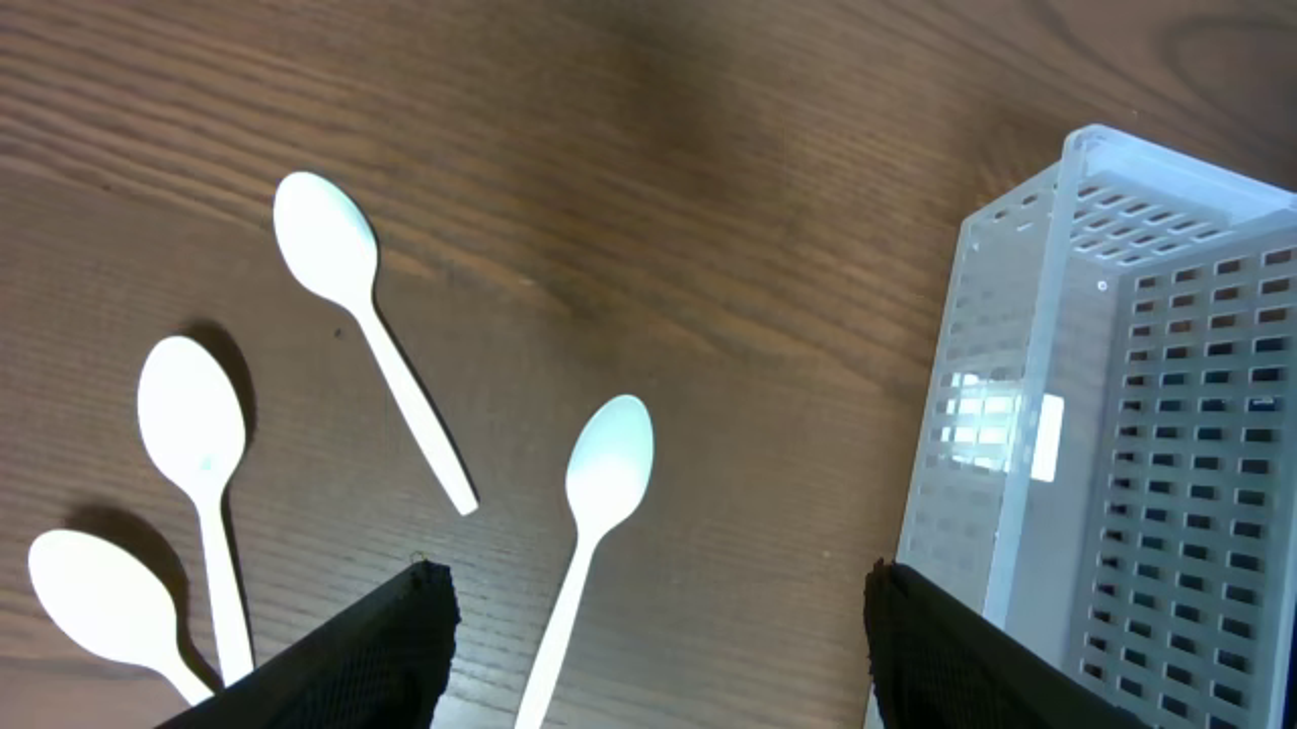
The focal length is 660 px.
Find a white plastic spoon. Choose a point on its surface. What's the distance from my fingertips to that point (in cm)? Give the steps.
Where the fingertips would meet: pixel (647, 598), depth ~ 9.5 cm
White plastic spoon: pixel (321, 229), depth ~ 28.8 cm
Forward = object depth - fingertip depth = 28.8 - 9.5 = 19.3 cm
Right of the fingertips ~ -14.6 cm
Down from the fingertips ~ -9.4 cm
Distance = sqrt(forward**2 + right**2 + down**2) = sqrt(19.3**2 + (-14.6)**2 + (-9.4)**2) = 26.0 cm
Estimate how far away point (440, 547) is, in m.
0.291
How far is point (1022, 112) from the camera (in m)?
0.363
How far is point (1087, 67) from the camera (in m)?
0.373
